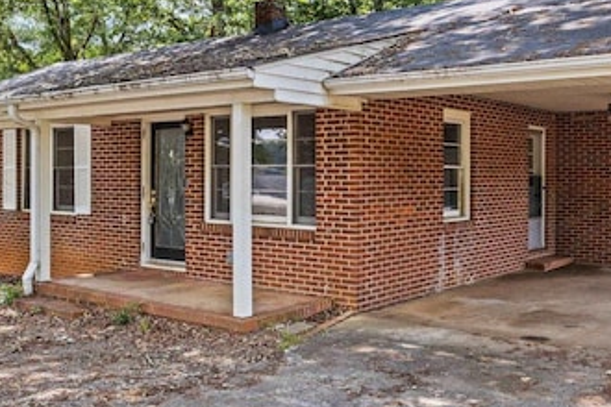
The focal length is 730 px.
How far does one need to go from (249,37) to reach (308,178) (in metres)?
3.36

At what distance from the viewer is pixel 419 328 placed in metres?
7.04

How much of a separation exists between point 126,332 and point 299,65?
315cm

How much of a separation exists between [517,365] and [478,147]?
4.20 metres

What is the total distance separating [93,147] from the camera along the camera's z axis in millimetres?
10610

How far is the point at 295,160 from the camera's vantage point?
8.19 meters

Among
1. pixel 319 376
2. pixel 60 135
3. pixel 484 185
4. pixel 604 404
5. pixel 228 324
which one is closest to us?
pixel 604 404

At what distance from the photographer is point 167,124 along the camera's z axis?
988 cm

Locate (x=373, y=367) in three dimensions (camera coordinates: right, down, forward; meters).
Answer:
(0.54, 1.30, 5.85)

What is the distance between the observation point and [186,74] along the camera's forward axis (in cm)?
719

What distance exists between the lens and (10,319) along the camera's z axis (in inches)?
335

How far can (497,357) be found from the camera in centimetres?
598

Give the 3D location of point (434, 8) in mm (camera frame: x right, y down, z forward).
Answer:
(1786, -2709, 10008)

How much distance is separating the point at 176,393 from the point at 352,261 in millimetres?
2764

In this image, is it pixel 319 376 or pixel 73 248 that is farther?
pixel 73 248

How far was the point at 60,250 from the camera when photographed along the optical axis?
36.8 feet

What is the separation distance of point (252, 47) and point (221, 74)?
268 cm

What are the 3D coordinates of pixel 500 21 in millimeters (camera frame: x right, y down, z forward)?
(2083, -1944, 7672)

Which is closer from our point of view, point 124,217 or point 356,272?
point 356,272

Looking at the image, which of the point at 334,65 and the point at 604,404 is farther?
the point at 334,65

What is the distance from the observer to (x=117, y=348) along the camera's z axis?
6816 millimetres

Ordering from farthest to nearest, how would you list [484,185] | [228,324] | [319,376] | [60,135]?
[60,135] → [484,185] → [228,324] → [319,376]

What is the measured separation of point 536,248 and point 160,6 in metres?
13.4
